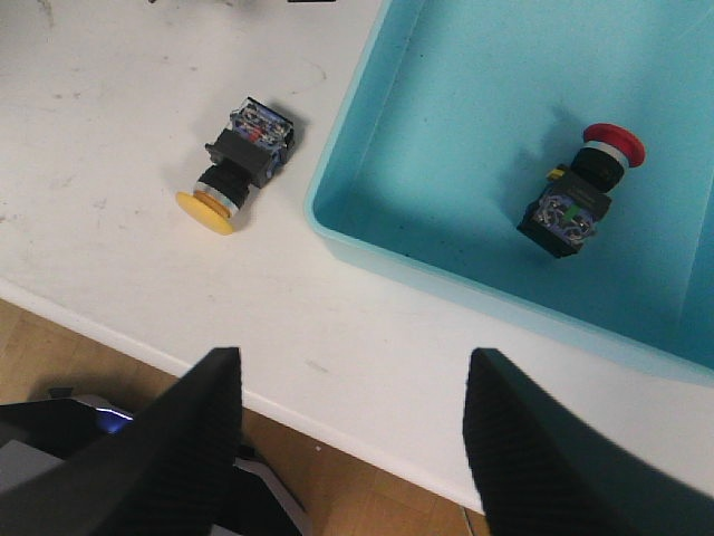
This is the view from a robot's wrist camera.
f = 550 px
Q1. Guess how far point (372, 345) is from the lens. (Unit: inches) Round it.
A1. 13

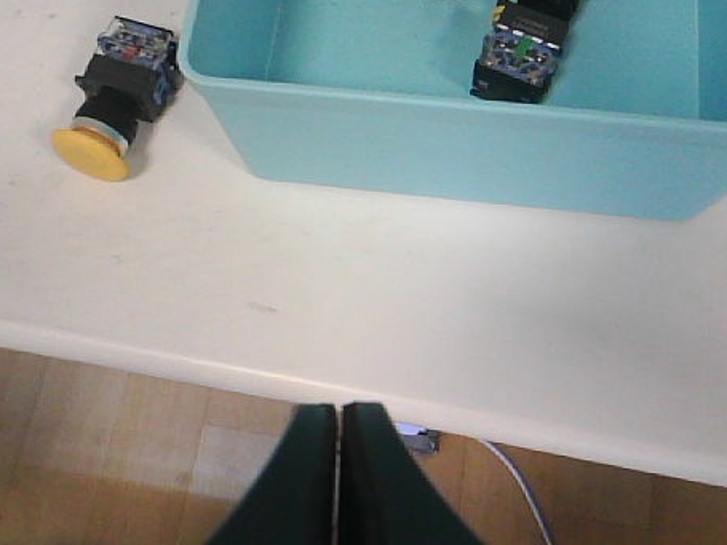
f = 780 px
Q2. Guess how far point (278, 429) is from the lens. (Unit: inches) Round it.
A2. 43

